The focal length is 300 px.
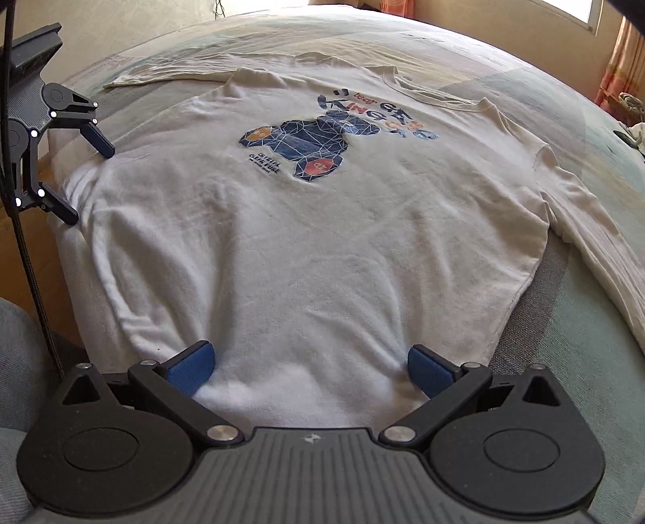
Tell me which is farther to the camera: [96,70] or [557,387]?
[96,70]

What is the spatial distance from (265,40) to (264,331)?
686 millimetres

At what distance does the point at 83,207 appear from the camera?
21.5 centimetres

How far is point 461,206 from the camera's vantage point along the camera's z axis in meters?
0.204

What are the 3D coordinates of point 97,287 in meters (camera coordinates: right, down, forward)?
(-0.145, 0.007, 0.167)

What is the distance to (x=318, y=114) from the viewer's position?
282 mm

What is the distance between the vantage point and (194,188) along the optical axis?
215 millimetres

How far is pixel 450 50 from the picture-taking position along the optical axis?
553mm

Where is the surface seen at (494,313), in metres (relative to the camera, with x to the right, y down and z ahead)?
(0.107, 0.022, 0.152)

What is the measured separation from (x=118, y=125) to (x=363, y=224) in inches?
14.61

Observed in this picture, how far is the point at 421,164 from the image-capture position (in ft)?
0.755

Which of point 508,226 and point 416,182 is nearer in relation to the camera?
point 508,226

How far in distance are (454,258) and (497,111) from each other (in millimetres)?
287

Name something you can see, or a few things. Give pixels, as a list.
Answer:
- bed (564, 92)

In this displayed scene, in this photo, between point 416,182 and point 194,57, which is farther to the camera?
point 194,57

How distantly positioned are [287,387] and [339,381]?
25mm

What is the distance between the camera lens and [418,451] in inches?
2.16

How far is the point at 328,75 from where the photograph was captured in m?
0.363
